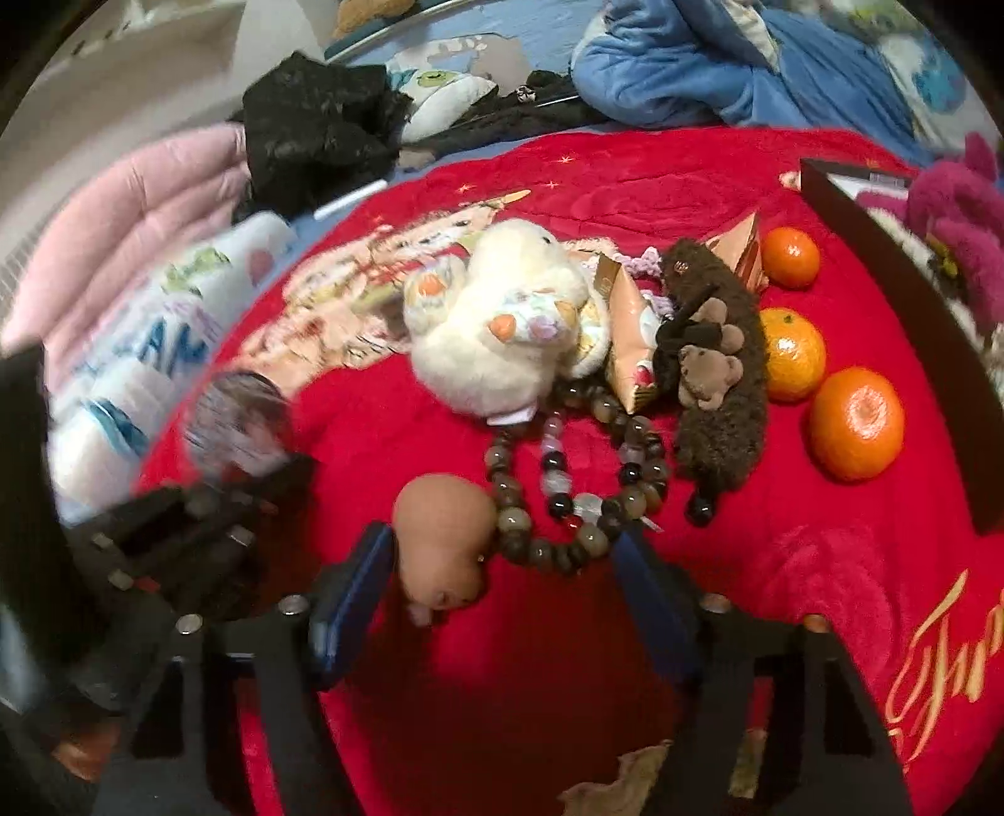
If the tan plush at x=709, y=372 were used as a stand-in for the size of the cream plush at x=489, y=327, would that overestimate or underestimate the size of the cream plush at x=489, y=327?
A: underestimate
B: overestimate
A

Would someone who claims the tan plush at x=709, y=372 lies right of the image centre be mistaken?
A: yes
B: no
B

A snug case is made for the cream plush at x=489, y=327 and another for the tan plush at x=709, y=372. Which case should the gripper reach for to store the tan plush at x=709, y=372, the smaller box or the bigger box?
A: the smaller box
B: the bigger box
A

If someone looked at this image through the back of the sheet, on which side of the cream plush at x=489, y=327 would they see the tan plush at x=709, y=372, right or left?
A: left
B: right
A

